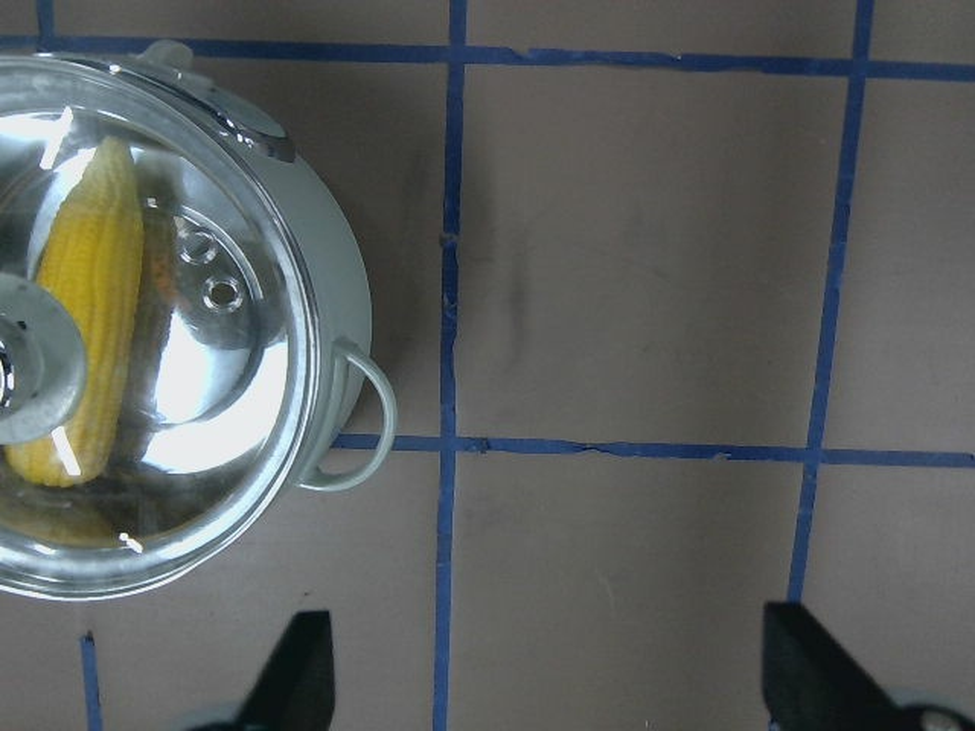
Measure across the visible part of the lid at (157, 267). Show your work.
Actual span: about 22.3 cm
Endpoints: (157, 89), (157, 582)
Apparent span = 582 - 89 = 493 px
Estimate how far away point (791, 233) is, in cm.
42.8
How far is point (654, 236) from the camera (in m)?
0.428
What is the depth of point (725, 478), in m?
0.457
